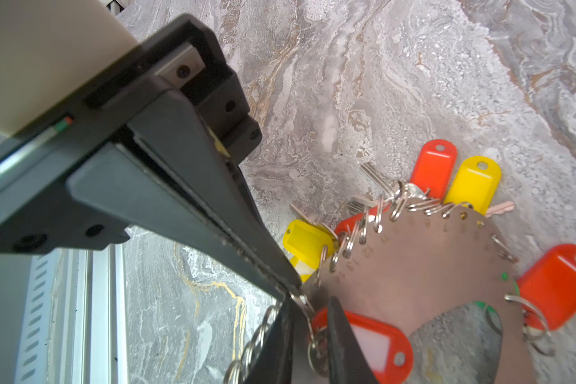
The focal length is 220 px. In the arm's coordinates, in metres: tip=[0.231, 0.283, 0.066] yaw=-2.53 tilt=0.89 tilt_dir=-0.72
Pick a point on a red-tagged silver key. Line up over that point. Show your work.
Red-tagged silver key: pixel (375, 346)
Where the gripper would land: (306, 310)
Offset right in the picture ≈ 0.027 m
Offset up in the picture ≈ -0.013 m
Picture right, in the arm's axes = (cos(yaw), sin(yaw)) = (cos(-2.53), sin(-2.53)) = (-0.819, -0.574)
Picture up, in the arm's axes = (-sin(yaw), cos(yaw)) = (0.574, -0.819)
Move = offset right × picture right + offset up × picture up = 0.027 × (-0.819, -0.574) + (-0.013) × (0.574, -0.819) = (-0.030, -0.005) m
New position = tip + move = (0.231, 0.283) + (-0.030, -0.005) = (0.201, 0.278) m
Distance to move = √((-0.030)² + (-0.005)²) = 0.030 m
Lined up before moving (within 0.02 m)? 0.030 ≥ 0.02, so no
